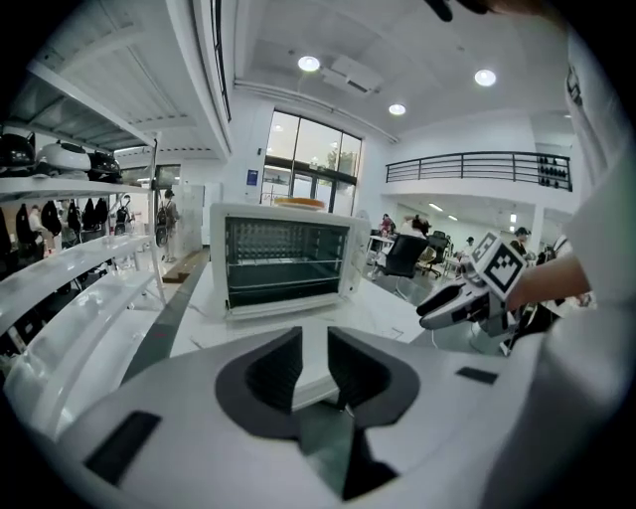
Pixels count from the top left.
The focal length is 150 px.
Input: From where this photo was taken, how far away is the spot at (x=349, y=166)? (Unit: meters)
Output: ~5.09 m
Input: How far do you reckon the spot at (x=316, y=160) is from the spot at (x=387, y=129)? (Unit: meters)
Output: ~3.29 m
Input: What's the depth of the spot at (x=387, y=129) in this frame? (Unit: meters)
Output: ~4.55 m
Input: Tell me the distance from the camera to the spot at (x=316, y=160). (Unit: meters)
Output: ~4.57 m
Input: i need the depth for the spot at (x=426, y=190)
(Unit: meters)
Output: ~3.99 m
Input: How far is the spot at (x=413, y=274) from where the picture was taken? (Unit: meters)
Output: ~1.81 m
